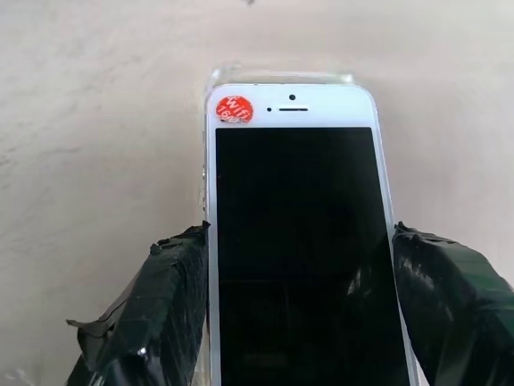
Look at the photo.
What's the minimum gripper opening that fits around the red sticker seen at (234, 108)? Probably around 12mm.
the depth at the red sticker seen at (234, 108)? That's 113mm.
